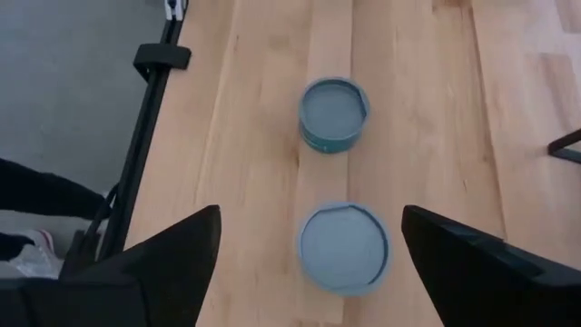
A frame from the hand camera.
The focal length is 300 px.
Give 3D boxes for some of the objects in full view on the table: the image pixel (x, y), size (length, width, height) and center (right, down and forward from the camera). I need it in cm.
round teal container: [334, 112], [6.8, 6.1, 3.1], [3.9, -4.3, 28.0] cm

